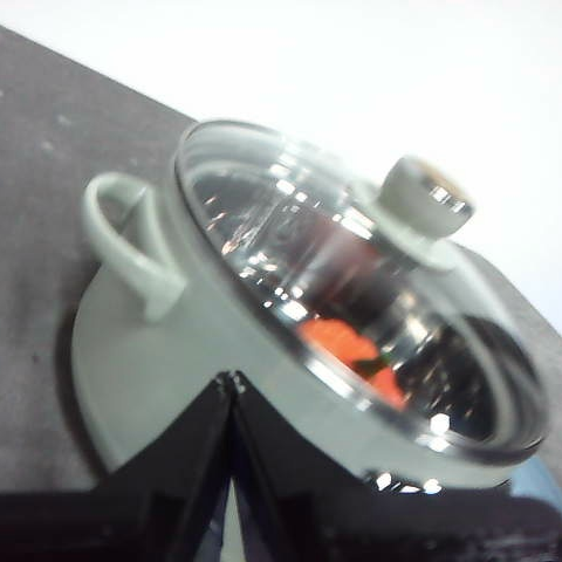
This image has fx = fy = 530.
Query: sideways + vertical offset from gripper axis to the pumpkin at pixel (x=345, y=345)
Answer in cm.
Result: Go 6.5 cm right and 6.6 cm down.
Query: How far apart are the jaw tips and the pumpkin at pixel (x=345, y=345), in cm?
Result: 17.8 cm from the fingertips.
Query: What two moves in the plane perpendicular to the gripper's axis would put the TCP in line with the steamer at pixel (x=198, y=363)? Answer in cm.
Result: Move 1.3 cm left and 3.5 cm down.
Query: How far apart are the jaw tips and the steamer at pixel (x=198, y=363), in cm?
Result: 8.5 cm from the fingertips.
